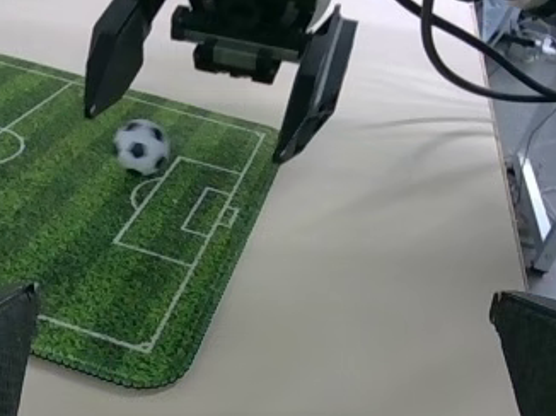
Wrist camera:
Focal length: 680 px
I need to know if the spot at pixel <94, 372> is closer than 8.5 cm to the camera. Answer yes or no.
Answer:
no
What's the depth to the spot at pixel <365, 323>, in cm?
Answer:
~22 cm
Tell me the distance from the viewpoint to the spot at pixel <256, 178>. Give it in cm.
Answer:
~30 cm
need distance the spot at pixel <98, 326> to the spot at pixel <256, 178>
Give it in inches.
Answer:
~5 in
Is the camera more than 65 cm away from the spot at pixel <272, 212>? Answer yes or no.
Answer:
no
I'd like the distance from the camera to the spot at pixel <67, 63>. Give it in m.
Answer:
~0.37 m
